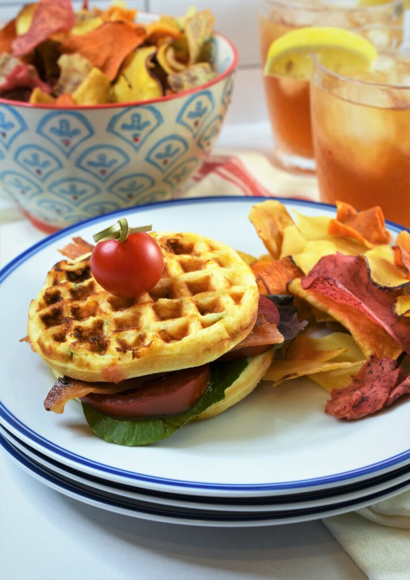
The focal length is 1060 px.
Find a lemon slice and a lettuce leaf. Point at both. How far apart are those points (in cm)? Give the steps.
Lemon slice: pixel (325, 50), depth ~ 61.5 cm
Lettuce leaf: pixel (163, 423), depth ~ 44.9 cm
Gap in the image plane ~ 21.4 cm
Depth gap = 61.5 - 44.9 = 16.6 cm
Distance = sqrt(gap in the image plane**2 + depth gap**2) = sqrt(21.4**2 + 16.6**2) = 27.1 cm
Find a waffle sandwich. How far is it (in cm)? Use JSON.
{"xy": [153, 330], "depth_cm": 45.5}
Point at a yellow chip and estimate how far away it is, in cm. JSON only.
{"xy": [351, 322], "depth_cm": 49.1}
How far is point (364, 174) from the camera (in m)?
0.626
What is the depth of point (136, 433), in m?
0.444
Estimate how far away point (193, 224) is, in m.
0.600
